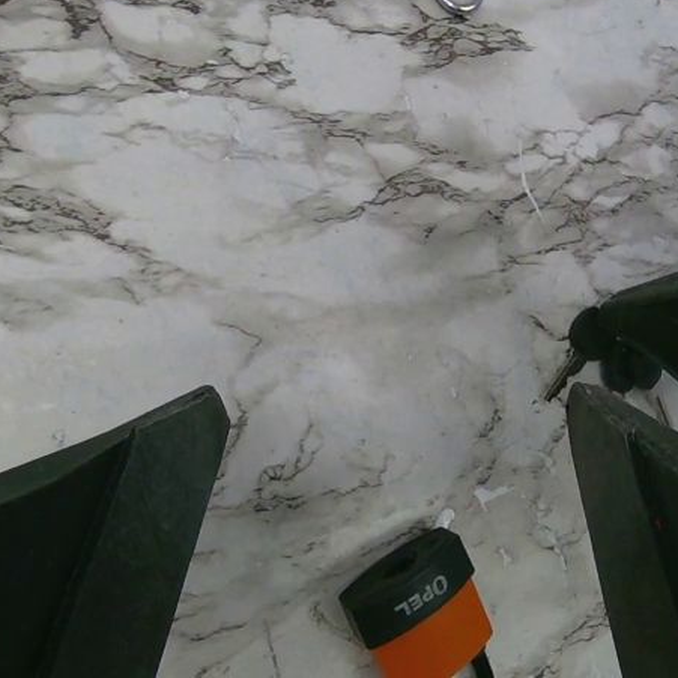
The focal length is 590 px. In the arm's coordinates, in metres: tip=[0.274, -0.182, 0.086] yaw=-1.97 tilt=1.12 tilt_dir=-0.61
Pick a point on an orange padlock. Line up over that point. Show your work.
Orange padlock: at (412, 606)
Going straight down, the gripper lands at: (320, 413)
Gap right in the image ≈ 0.027 m
Gap up in the image ≈ -0.064 m
Image right, in the arm's axes = (cos(yaw), sin(yaw)) = (cos(-1.97), sin(-1.97)) = (-0.389, -0.921)
Image up, in the arm's axes = (-sin(yaw), cos(yaw)) = (0.921, -0.389)
Move = gap right × image right + gap up × image up = 0.027 × (-0.389, -0.921) + (-0.064) × (0.921, -0.389) = (-0.069, 0.000) m
Target = tip + move = (0.274, -0.182) + (-0.069, 0.000) = (0.205, -0.182) m
Length of the move = √((-0.069)² + 0.000²) = 0.069 m
Lined up before moving (within 0.02 m)? 0.069 ≥ 0.02, so no
